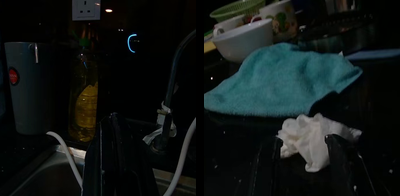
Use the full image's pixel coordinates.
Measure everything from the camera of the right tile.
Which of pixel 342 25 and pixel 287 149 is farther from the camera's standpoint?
pixel 342 25

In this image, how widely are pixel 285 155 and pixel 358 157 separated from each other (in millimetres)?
97

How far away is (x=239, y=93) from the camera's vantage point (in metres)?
0.299

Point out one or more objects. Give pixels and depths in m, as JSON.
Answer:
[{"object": "teal cloth", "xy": [280, 79], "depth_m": 0.283}, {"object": "crumpled white tissue", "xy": [312, 137], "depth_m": 0.165}]

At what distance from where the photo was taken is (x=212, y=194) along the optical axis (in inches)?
6.42

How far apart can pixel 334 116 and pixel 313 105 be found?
0.023m

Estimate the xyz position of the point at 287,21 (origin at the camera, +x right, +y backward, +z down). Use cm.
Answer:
(-3.3, -55.5, -17.6)

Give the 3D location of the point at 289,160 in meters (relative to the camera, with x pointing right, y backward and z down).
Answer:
(-0.009, -0.173, 0.046)

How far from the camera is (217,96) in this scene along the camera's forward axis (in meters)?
0.303

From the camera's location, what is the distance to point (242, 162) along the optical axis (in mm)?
188

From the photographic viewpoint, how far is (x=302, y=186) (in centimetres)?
14.8

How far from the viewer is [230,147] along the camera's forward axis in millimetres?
212

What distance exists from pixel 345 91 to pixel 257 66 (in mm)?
137

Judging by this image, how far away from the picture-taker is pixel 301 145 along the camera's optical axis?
0.541ft

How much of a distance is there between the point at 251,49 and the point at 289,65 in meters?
0.186

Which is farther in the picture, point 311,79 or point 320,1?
point 320,1

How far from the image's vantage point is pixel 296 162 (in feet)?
0.556

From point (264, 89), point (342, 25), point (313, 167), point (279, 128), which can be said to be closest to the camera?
point (313, 167)
